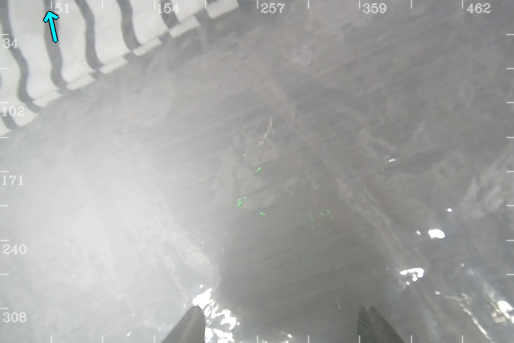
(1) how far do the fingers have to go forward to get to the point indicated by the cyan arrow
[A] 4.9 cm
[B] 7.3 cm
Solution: B
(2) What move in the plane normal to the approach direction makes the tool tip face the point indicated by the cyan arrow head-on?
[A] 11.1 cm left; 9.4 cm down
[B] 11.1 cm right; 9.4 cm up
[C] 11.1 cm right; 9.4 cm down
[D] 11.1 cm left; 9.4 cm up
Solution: D
